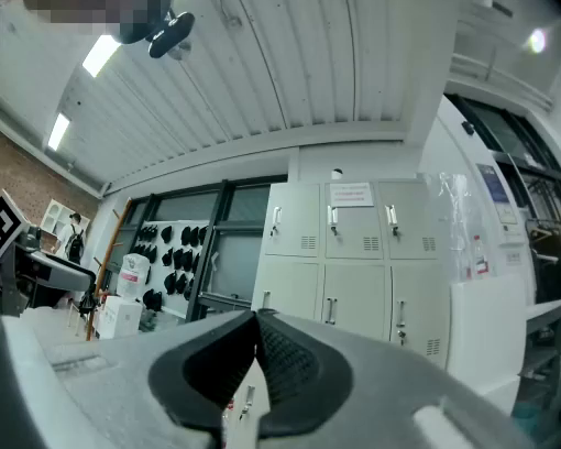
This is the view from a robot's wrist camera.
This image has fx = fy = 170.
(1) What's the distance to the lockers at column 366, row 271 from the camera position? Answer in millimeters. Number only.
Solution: 690
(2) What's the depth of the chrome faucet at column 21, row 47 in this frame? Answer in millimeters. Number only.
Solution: Chrome faucet not found
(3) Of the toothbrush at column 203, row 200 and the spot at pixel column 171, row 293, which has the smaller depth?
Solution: No toothbrush in view
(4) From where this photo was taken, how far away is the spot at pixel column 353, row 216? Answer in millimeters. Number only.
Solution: 812
